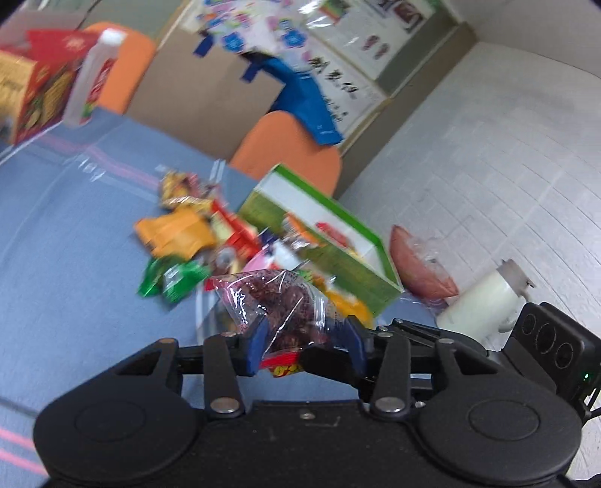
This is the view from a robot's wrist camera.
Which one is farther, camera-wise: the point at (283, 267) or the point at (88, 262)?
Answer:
point at (283, 267)
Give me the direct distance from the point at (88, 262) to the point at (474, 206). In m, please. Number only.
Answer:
0.929
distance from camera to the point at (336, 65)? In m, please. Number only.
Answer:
0.920
